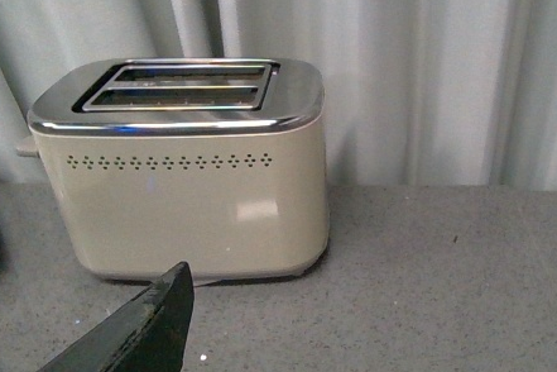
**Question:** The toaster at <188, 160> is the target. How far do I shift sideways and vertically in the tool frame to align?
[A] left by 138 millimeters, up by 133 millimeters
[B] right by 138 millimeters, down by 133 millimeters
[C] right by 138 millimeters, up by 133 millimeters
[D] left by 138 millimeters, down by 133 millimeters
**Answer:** D

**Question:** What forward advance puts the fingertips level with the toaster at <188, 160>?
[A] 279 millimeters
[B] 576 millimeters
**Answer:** A

